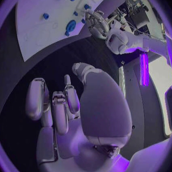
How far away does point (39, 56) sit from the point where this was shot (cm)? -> It's 20 cm away.
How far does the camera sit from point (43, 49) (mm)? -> It's roughly 198 mm from the lens.
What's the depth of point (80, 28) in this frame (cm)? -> 31 cm or so.
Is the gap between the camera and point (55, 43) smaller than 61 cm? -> Yes
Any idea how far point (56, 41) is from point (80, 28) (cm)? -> Approximately 20 cm.
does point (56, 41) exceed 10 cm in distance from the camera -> Yes
